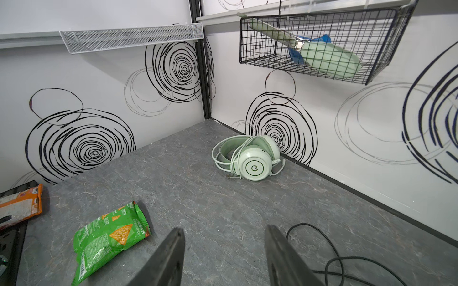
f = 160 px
Question: position of the mint-green headphones wrt camera, x right, y down, z forward, units inches?
Answer: (3.1, 2.1, 17.9)

